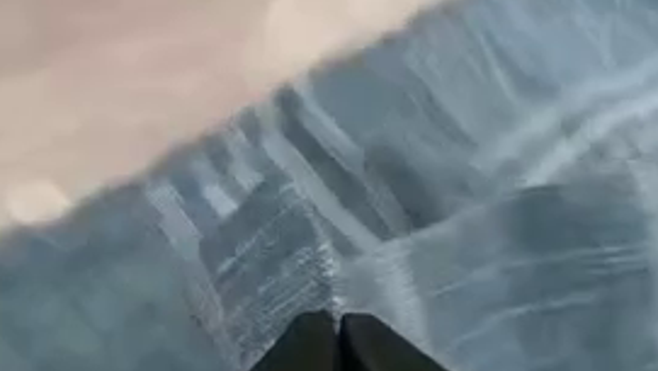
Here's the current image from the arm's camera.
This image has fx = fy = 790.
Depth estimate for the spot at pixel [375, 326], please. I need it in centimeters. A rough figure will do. 10 cm
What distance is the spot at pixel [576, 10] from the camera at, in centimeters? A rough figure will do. 42 cm
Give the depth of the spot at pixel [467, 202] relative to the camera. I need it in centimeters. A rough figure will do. 26 cm
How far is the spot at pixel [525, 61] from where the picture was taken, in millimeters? 366 mm
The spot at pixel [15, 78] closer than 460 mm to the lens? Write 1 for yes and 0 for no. 1
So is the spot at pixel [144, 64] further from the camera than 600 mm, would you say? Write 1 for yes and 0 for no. 0
